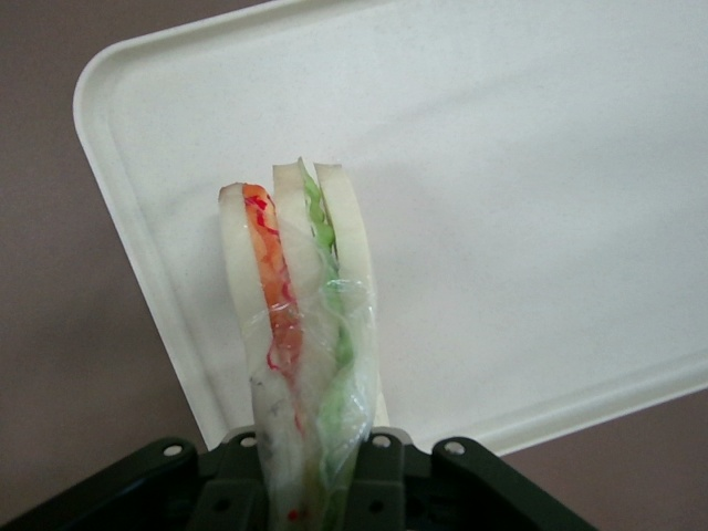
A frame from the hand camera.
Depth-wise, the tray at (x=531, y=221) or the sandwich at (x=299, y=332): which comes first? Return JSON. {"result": "sandwich"}
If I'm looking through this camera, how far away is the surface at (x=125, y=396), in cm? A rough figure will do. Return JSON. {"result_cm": 24}
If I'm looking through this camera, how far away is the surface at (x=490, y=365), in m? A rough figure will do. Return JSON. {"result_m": 0.25}
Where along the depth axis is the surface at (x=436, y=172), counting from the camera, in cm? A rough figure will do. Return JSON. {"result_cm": 23}
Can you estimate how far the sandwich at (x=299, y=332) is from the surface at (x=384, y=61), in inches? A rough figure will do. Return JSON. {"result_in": 6}
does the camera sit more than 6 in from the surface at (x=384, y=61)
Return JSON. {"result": true}
